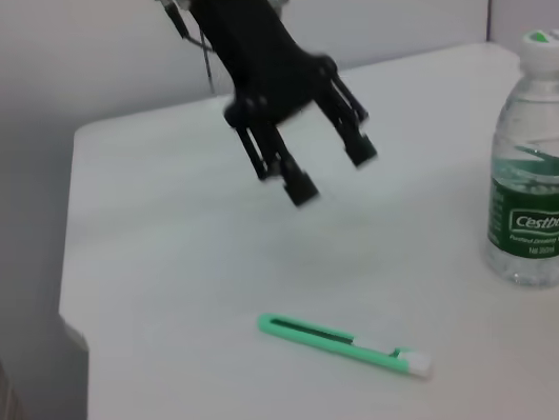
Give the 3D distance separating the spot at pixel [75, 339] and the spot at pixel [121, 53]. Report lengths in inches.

17.7in

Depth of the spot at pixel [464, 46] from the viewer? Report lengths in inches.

36.0in

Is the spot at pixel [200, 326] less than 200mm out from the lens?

no

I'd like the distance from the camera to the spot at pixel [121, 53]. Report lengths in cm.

82.1cm

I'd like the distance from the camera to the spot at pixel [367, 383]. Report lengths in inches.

16.3in

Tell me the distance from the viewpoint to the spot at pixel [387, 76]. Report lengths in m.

0.853m

